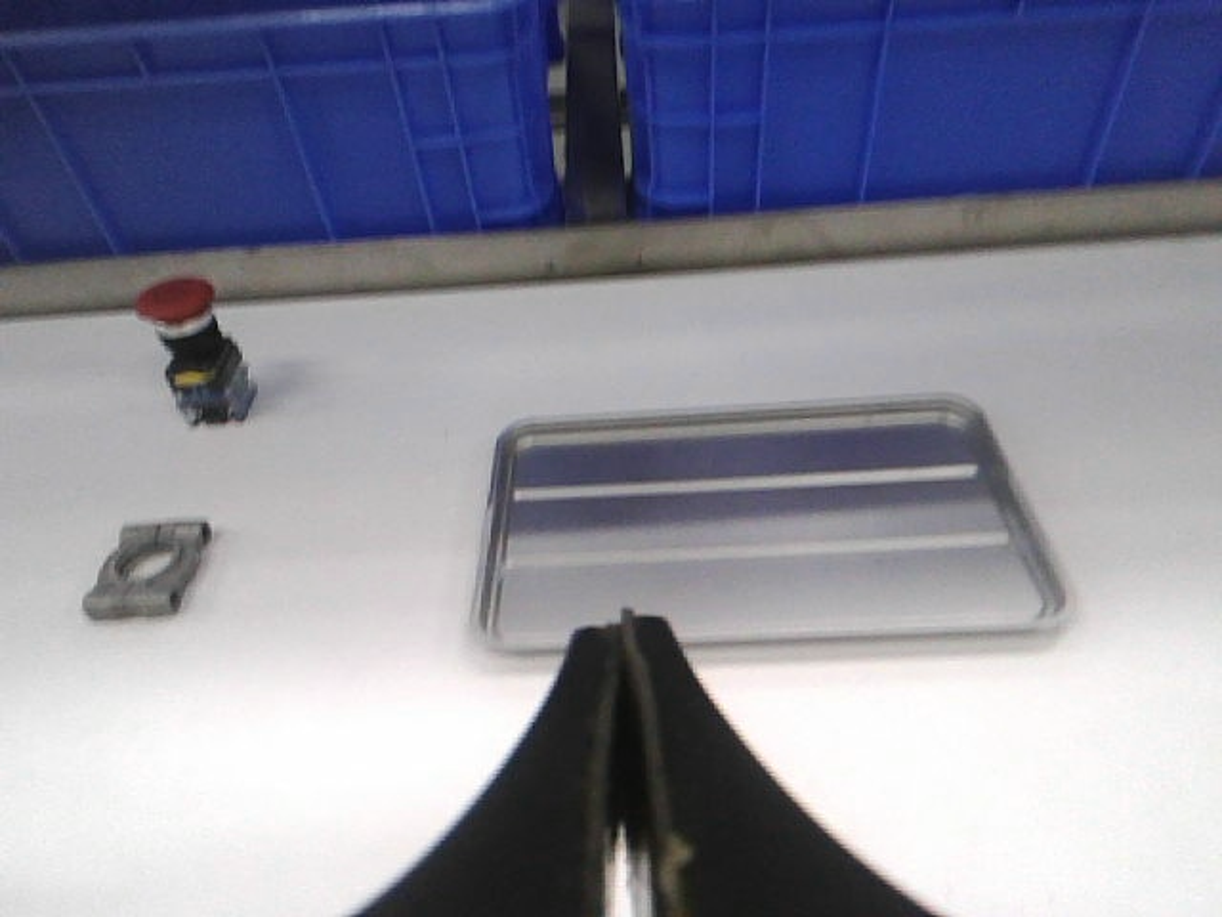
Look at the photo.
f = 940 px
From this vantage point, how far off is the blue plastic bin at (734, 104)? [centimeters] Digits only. 53.7
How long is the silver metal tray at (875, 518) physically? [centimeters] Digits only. 23.4
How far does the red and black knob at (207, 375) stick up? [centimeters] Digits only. 7.4
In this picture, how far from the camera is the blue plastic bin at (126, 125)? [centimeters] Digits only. 54.1
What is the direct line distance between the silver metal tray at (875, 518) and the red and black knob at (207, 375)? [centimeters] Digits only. 33.8
